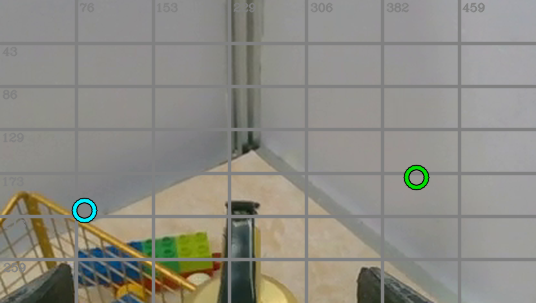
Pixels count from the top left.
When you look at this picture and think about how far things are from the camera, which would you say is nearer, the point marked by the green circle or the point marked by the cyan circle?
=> The point marked by the green circle
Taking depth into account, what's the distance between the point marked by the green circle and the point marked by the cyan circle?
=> Approximately 0.387 m
